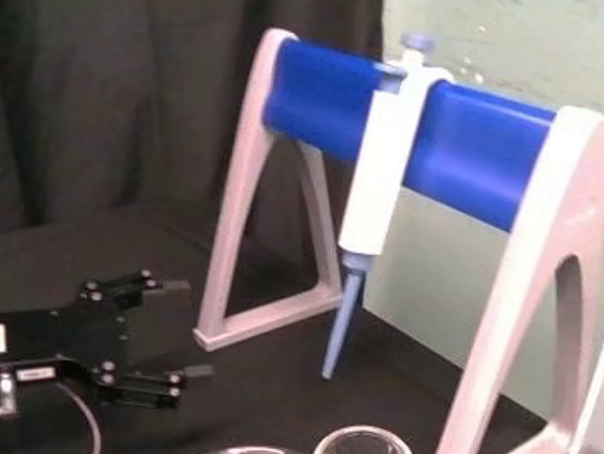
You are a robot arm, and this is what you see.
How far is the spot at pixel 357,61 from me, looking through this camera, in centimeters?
49.4 cm
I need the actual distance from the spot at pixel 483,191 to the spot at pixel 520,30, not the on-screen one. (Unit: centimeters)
48.8 cm
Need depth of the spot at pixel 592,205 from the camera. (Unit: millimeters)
385 mm
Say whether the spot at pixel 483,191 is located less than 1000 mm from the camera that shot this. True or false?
true
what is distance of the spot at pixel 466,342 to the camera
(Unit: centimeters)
98.9 cm
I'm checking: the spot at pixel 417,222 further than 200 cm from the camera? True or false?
false
